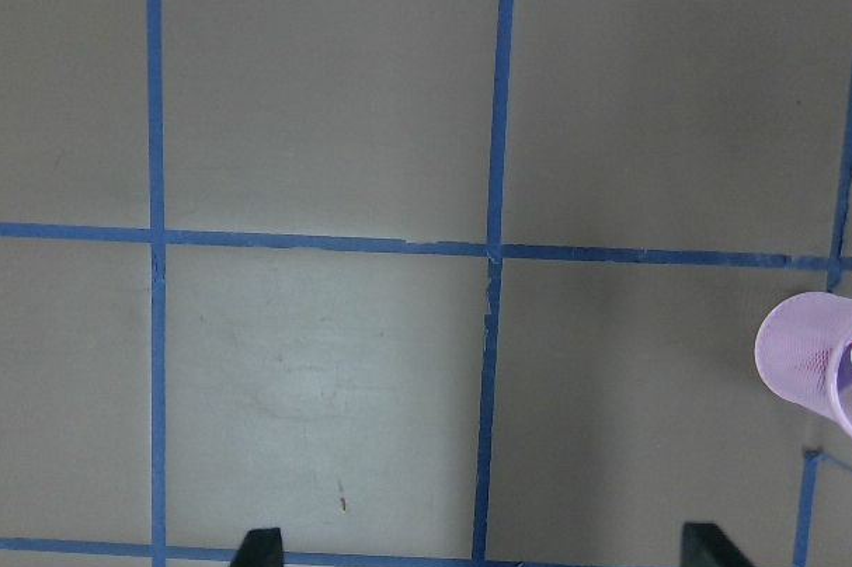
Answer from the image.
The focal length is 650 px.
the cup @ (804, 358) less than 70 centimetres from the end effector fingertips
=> yes
